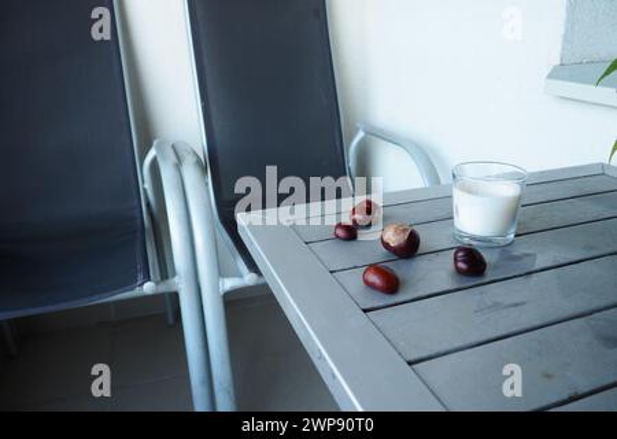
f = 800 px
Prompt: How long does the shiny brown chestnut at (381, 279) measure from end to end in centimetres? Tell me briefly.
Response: It's 3.1 centimeters long.

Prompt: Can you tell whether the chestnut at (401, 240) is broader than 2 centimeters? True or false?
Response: true

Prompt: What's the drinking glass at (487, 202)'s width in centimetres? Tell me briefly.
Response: I'd estimate 8.2 centimeters.

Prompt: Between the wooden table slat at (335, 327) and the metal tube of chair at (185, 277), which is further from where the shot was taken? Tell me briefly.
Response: The more distant is the metal tube of chair.

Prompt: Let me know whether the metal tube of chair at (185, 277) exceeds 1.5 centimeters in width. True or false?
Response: true

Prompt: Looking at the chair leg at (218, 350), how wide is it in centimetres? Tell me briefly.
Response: Around 2.7 centimeters across.

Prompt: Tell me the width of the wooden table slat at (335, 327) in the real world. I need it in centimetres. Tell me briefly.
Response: Roughly 7.5 centimeters.

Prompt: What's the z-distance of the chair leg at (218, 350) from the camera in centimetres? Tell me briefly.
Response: 118.2 centimeters from the camera.

